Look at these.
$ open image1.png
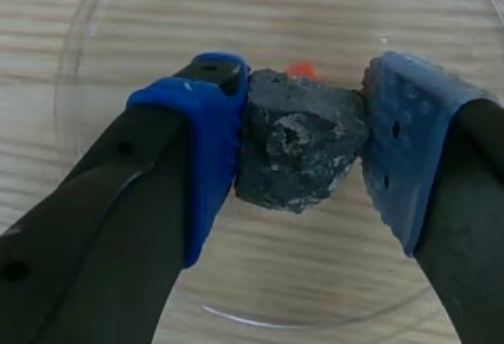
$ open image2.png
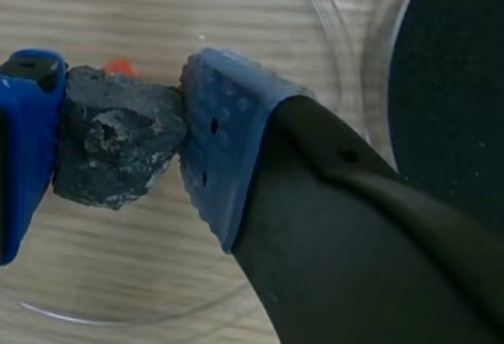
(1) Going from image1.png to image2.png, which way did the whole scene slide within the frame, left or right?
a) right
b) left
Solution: b) left
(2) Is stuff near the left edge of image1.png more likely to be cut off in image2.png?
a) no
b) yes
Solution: b) yes
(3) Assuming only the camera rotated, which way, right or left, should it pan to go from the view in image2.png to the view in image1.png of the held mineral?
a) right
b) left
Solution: b) left
